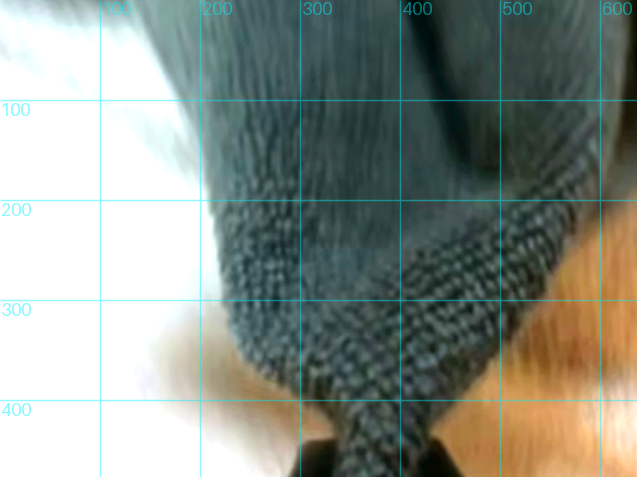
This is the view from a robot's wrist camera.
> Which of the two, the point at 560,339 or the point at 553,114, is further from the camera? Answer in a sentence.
The point at 560,339 is farther.
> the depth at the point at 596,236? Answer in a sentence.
It's about 17.5 cm away.
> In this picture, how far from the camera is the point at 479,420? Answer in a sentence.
I'd estimate 18.4 cm.
